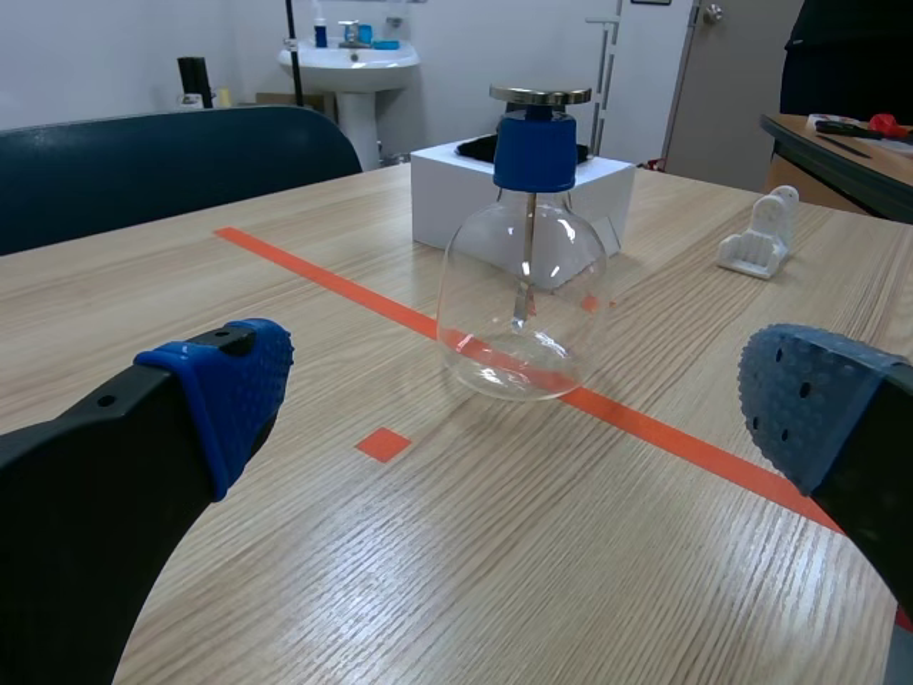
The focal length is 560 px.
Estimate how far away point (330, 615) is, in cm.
19.4
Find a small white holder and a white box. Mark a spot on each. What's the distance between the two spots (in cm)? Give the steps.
Small white holder: at (756, 253), depth ≈ 47.4 cm
White box: at (454, 186), depth ≈ 45.3 cm
Offset in the image plane ≈ 26.1 cm
Depth offset = 47.4 - 45.3 = 2.1 cm
Distance = √(offset in the image plane² + depth offset²) = √(26.1² + 2.1²) = 26.2 cm
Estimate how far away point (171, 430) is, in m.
0.079
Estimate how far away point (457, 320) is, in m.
0.290
